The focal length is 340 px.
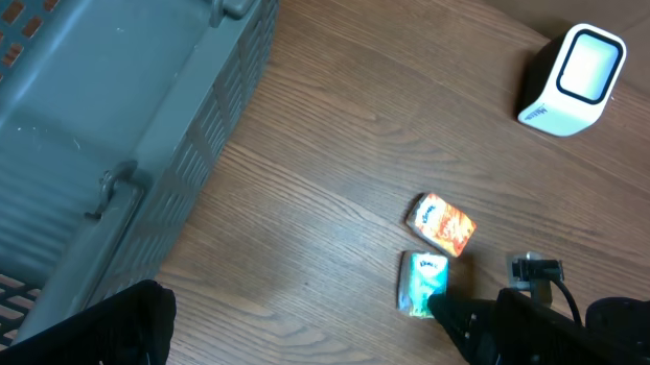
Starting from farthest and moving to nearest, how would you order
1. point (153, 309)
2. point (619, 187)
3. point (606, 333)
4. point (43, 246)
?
1. point (619, 187)
2. point (43, 246)
3. point (606, 333)
4. point (153, 309)

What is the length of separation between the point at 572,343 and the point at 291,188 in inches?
14.74

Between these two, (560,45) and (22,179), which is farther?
(560,45)

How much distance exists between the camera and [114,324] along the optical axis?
0.247 feet

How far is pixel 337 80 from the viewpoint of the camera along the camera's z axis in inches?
18.10

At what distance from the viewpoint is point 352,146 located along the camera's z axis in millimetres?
448

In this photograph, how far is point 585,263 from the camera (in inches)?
18.58

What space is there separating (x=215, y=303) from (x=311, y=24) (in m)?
0.383

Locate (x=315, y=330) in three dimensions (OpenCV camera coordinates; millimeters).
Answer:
(-12, 177, 405)

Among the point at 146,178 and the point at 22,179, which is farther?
the point at 22,179

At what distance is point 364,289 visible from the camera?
421 millimetres

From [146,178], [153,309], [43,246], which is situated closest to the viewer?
[153,309]

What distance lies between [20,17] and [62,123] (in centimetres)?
11.0

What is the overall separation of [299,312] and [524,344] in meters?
0.355

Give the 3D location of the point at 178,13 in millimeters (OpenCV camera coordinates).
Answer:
(-185, -214, 427)

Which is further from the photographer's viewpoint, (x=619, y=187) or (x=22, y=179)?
(x=619, y=187)

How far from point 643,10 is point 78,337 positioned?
25.15 inches

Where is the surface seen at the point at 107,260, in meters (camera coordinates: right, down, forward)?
(-0.093, 0.033, 0.146)

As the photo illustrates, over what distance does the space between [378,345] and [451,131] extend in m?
0.300

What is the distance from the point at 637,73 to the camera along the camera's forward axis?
50.9cm

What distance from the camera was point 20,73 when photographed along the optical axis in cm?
38.3

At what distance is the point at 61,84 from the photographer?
15.56 inches

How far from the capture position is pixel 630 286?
1.565ft
